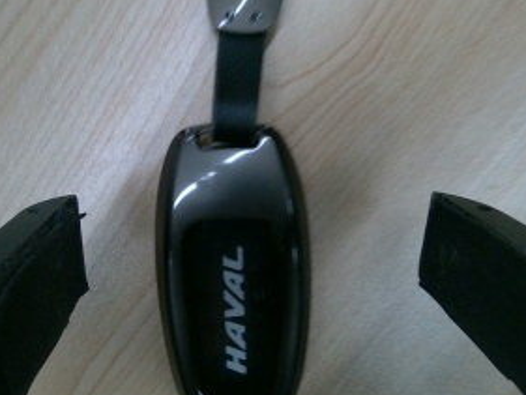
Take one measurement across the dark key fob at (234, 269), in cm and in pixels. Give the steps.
Physical span ≈ 3.9 cm
Edge pixels: (158, 269), (307, 269)
Span in pixels = 307 − 158 = 149 px
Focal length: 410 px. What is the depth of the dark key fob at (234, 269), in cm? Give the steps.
Distance = focal length × physical span ÷ span in pixels = 410 × 3.9 ÷ 149 = 10.7 cm
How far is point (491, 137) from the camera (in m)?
0.113
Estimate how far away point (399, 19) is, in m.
0.110
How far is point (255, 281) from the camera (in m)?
0.107
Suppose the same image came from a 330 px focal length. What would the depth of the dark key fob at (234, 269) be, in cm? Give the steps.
Distance = focal length × physical span ÷ span in pixels = 330 × 3.9 ÷ 149 = 8.6 cm
